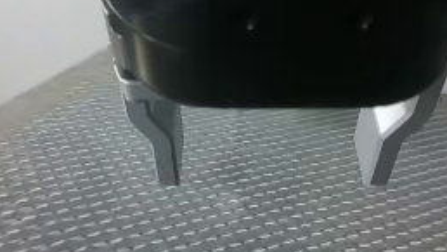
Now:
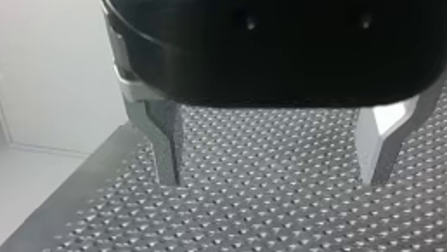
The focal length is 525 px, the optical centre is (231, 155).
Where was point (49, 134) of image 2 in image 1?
out of view
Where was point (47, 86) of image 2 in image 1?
out of view
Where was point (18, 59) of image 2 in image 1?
out of view
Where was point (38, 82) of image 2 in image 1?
out of view
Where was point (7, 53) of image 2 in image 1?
out of view
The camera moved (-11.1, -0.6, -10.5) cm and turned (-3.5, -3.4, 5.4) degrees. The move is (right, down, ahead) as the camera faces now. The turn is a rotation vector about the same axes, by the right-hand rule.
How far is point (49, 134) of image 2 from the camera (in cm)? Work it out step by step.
Same point in image 1: out of view, so can't triangulate
Estimated depth ≈ 195.7 cm
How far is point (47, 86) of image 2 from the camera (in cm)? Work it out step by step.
Same point in image 1: out of view, so can't triangulate
Estimated depth ≈ 181.9 cm
